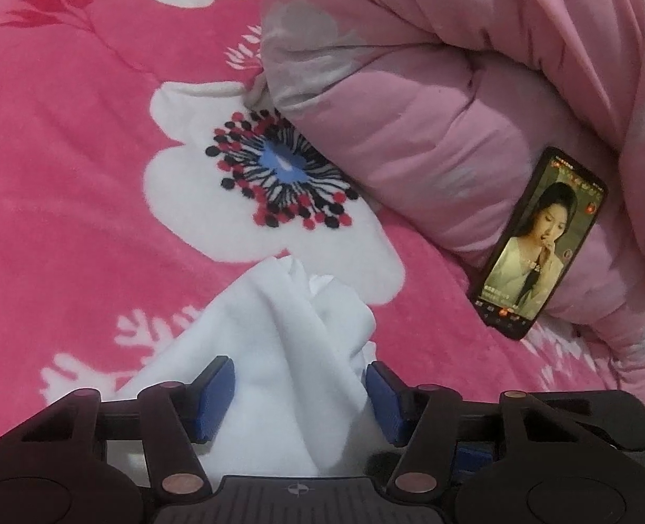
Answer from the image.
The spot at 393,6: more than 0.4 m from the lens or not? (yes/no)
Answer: No.
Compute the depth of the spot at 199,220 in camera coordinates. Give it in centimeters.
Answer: 22.2 cm.
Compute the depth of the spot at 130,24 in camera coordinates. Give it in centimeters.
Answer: 29.5 cm.
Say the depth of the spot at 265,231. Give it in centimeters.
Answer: 24.2 cm.
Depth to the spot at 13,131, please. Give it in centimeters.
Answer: 18.2 cm.
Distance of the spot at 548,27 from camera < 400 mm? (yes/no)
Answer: Yes.
